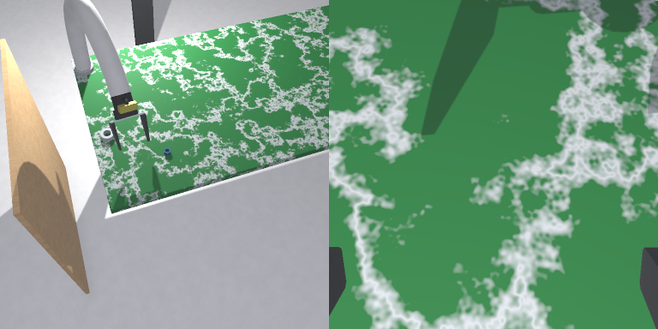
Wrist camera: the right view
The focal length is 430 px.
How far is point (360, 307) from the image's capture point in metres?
0.201

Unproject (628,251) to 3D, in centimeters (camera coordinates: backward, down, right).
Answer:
(-21.5, 4.4, 6.9)

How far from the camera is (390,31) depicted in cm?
26.4

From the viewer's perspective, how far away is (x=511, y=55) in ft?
0.853

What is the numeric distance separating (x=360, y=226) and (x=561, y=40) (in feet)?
0.530

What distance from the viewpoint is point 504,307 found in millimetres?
203

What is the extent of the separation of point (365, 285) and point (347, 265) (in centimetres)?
1.3

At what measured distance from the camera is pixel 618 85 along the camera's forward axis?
0.254 metres

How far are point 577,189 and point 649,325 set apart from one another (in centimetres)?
7.5

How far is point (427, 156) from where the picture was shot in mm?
232

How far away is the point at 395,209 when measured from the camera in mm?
220

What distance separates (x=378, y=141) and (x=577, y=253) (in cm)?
12.1

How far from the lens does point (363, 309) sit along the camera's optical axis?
201 mm

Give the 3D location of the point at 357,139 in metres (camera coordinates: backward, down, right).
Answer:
(-0.235, -0.013, -0.073)

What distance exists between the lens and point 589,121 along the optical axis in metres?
0.244

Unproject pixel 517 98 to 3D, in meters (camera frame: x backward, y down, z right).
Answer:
(-0.248, -0.038, 0.014)
